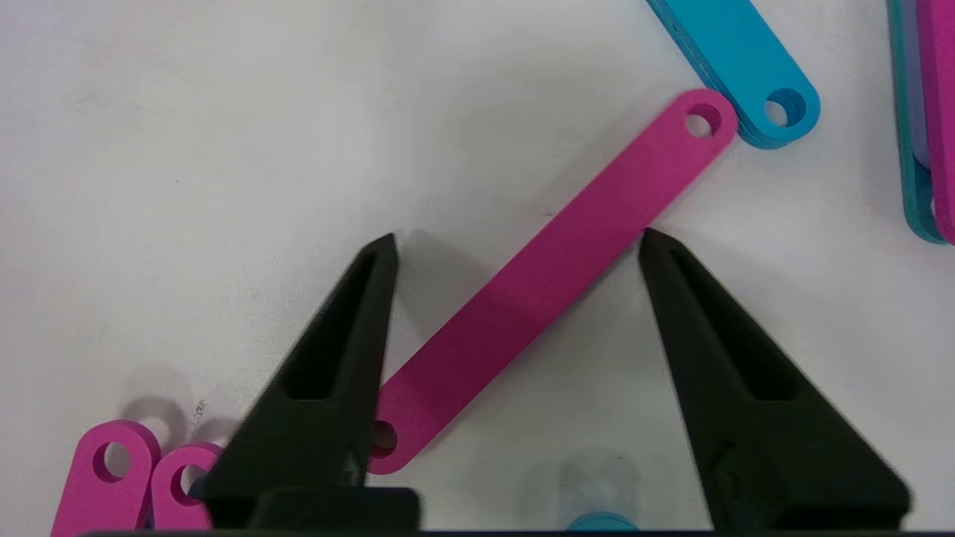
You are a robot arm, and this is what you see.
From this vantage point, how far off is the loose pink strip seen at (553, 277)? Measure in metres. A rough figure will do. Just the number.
0.12
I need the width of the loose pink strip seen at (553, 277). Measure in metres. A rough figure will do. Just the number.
0.02
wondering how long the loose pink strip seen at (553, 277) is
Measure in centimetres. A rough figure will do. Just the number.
11
